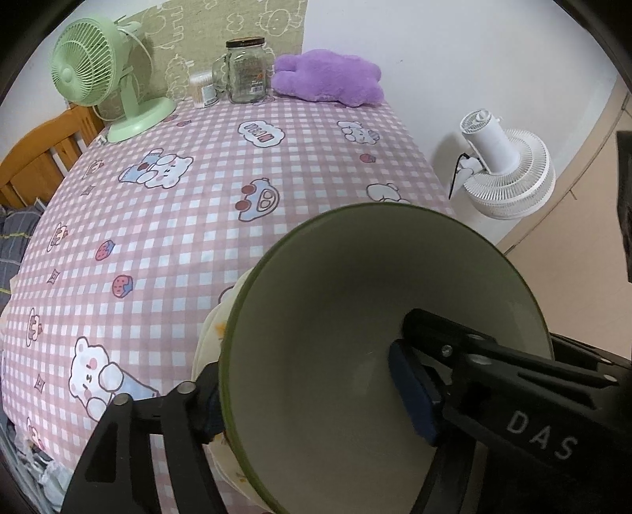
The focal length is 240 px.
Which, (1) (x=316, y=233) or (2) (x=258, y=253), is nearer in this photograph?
(1) (x=316, y=233)

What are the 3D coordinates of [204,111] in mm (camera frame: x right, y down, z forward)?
(-222, -321, 355)

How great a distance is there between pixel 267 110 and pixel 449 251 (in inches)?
16.58

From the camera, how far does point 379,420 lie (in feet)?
0.320

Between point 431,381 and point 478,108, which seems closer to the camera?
point 431,381

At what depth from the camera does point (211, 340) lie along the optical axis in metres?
0.140

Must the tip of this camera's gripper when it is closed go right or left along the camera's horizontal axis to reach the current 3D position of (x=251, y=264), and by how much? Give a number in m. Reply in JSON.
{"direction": "left", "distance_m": 0.061}

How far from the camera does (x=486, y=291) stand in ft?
0.313

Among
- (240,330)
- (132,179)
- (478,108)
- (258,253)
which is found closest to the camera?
(240,330)

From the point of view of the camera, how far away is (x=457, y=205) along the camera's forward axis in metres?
0.843

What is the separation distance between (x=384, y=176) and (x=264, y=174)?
0.155m

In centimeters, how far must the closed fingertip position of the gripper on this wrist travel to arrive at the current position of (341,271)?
5.1

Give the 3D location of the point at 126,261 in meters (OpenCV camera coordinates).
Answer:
(-0.207, -0.016, 0.200)

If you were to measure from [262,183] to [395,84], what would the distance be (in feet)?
1.534

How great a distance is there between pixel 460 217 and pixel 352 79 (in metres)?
0.819

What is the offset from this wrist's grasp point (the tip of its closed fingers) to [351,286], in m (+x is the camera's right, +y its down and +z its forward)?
(0.014, -0.030, -0.026)

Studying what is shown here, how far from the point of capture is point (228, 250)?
0.721 ft

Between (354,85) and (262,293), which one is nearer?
(262,293)

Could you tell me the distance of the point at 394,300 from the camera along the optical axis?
4.42 inches

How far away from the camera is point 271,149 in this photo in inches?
11.82

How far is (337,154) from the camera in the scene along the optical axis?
0.309m

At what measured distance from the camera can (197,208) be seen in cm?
23.9

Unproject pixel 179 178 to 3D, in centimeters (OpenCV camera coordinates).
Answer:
(-18.1, -12.8, 26.1)

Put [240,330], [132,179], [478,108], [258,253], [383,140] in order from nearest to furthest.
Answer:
1. [240,330]
2. [258,253]
3. [132,179]
4. [383,140]
5. [478,108]

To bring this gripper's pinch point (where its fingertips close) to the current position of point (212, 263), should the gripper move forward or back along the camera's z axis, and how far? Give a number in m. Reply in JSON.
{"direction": "forward", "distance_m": 0.081}

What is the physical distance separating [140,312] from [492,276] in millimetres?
264

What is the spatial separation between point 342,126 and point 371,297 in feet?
1.173
